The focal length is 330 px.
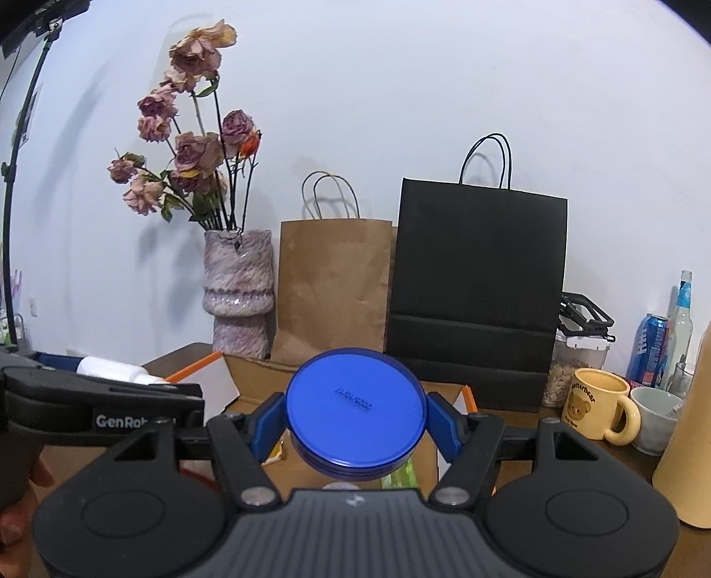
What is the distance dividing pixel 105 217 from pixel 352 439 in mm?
1030

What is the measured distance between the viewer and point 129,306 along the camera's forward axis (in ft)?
2.516

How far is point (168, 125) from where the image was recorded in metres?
0.473

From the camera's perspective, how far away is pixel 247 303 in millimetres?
545

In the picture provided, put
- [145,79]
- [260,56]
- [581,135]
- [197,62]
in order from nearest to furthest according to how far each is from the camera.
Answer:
[197,62], [581,135], [260,56], [145,79]

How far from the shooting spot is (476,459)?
0.071 metres

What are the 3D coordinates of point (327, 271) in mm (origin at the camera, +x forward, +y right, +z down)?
(549, -50, -84)

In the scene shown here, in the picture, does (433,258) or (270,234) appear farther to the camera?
(270,234)

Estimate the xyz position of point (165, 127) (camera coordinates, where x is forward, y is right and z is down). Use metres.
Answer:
(0.468, -0.365, -0.367)

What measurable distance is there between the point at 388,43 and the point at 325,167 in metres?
0.304

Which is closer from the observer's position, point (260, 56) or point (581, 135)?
point (581, 135)

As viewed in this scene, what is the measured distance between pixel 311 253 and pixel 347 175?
16.2cm

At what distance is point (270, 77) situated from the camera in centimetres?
55.0

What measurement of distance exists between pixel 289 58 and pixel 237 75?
0.130 metres

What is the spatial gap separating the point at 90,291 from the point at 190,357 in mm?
596

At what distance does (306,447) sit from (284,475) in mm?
221

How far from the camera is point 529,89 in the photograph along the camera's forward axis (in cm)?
44.5

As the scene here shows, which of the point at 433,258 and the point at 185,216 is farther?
the point at 185,216

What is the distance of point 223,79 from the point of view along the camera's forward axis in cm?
57.1

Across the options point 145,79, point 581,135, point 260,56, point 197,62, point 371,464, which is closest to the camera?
point 371,464

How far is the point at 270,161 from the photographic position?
59.3 centimetres

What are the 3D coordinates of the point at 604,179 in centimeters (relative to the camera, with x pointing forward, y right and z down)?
(45.2, 46.7, -26.8)

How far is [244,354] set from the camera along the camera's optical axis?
57.4cm
